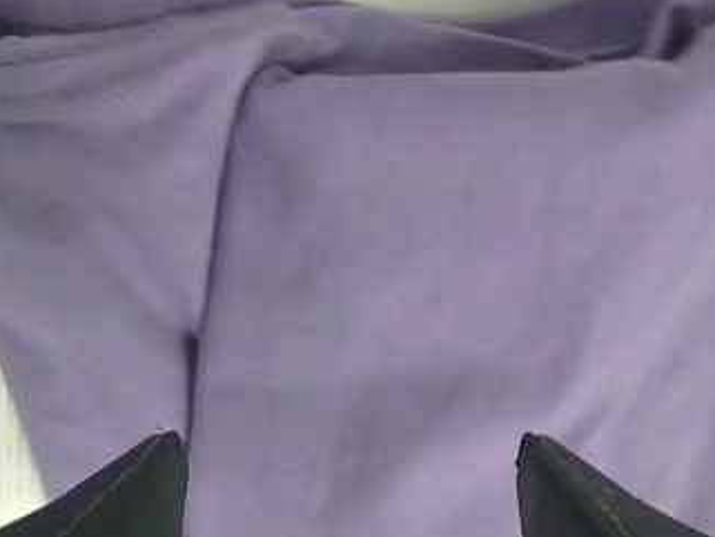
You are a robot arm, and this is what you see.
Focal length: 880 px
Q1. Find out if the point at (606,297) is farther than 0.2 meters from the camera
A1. yes

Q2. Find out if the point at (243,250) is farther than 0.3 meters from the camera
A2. no

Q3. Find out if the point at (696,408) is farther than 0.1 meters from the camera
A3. yes

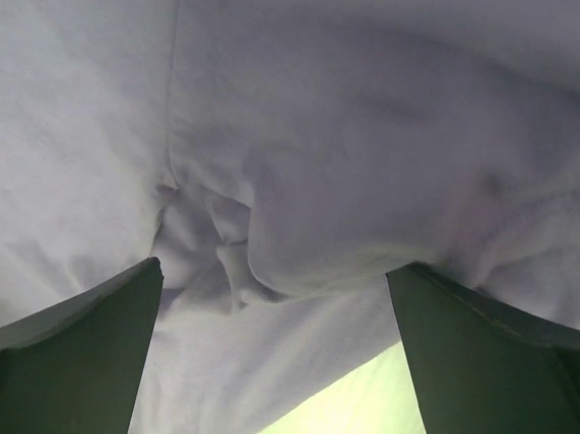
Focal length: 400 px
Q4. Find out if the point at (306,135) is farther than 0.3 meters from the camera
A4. no

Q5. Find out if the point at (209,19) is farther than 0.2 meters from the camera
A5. no

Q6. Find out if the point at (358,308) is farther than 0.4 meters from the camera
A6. no

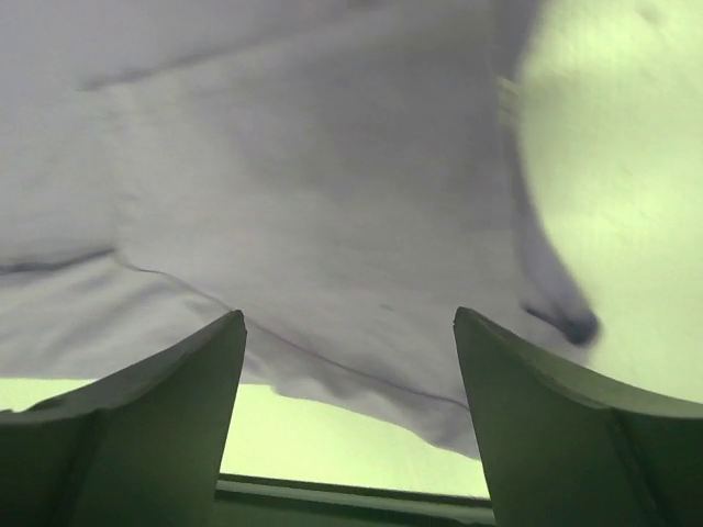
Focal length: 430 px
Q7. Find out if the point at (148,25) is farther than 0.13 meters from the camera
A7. yes

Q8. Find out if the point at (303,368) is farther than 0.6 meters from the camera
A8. no

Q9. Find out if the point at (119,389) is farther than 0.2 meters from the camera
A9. no

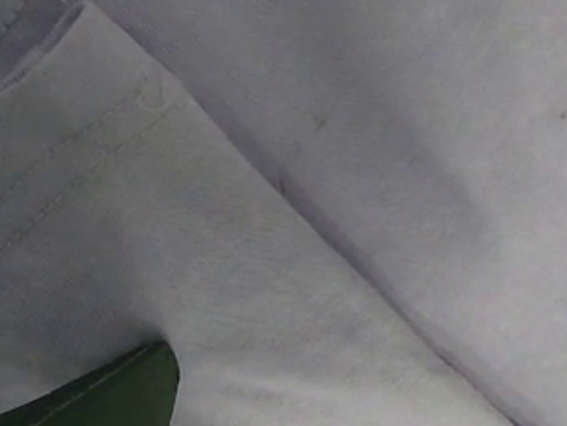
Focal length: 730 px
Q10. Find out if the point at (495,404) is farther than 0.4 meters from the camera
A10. no

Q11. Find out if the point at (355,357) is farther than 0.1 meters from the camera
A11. yes

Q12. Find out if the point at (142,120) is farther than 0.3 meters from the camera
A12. no

